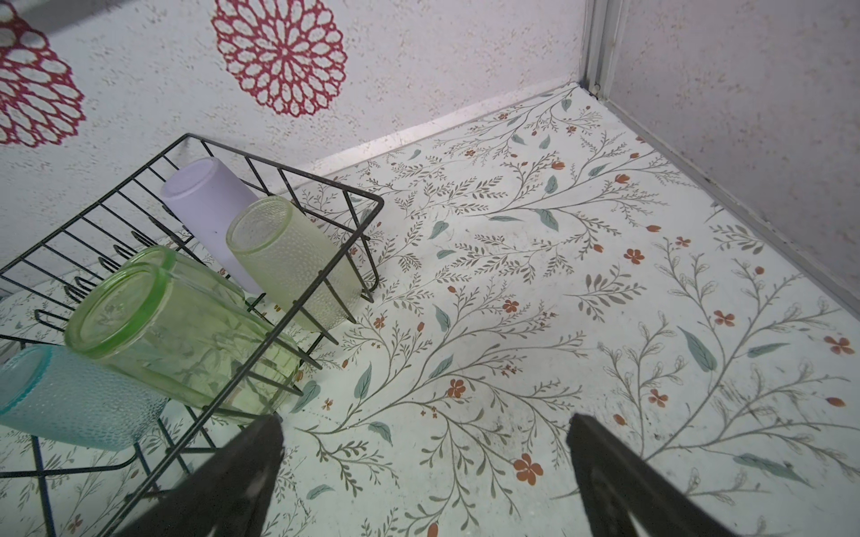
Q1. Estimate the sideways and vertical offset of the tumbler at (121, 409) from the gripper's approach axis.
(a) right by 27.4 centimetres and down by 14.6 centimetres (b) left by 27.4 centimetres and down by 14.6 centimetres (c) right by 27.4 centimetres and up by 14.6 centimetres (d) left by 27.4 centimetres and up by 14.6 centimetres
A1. (b) left by 27.4 centimetres and down by 14.6 centimetres

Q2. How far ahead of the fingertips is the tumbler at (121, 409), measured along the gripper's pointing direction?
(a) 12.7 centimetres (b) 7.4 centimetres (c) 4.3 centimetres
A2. (a) 12.7 centimetres

